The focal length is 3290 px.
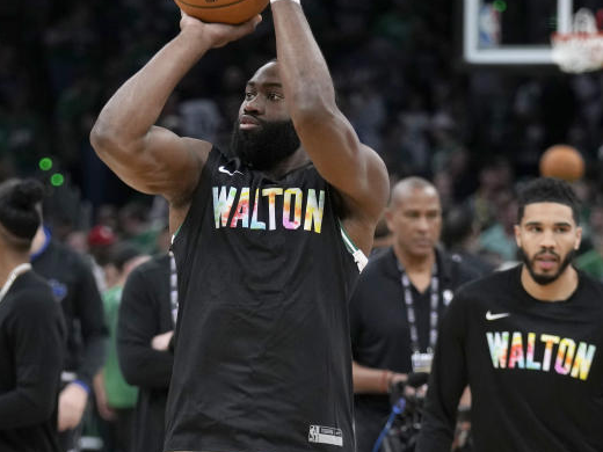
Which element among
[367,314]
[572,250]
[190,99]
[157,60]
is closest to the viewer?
[157,60]

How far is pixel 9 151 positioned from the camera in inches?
1467

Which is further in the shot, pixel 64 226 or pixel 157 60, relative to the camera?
pixel 64 226

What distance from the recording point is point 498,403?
11719 mm

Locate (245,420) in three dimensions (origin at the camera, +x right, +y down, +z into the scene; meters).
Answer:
(-0.15, 0.52, 8.89)

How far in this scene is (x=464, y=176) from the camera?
3470 centimetres

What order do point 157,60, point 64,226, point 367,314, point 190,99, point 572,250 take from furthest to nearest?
1. point 190,99
2. point 64,226
3. point 367,314
4. point 572,250
5. point 157,60

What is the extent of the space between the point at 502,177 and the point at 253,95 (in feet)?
76.4

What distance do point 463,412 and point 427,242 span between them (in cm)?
76

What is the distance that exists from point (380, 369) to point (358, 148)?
16.8 ft

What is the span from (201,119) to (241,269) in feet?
92.3

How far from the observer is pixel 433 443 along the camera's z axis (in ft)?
39.0

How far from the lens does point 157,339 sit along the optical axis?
14.3 m

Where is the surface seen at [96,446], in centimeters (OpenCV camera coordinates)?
(-186, 201, 2990)

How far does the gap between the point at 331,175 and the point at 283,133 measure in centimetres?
51

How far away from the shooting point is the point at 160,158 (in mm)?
9078

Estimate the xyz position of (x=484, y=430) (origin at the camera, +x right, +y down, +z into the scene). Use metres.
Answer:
(0.65, 0.73, 11.77)

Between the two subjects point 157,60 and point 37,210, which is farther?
point 37,210

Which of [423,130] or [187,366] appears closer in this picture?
[187,366]

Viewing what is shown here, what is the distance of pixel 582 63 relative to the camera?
2458cm

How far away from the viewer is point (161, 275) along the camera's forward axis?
14582 mm

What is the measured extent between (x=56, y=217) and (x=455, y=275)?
1714 cm

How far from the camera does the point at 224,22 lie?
9.22 meters
